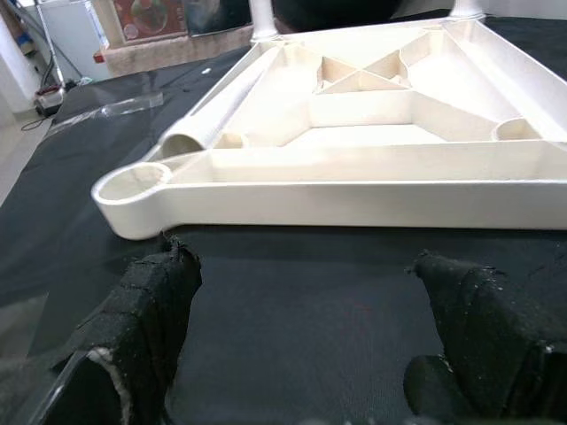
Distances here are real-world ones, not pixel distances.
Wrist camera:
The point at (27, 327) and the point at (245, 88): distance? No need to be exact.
12 inches
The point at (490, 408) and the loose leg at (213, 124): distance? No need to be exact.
12 inches
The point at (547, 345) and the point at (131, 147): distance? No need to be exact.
17 inches
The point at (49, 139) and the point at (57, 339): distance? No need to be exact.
14 inches
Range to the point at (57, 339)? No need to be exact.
8 inches
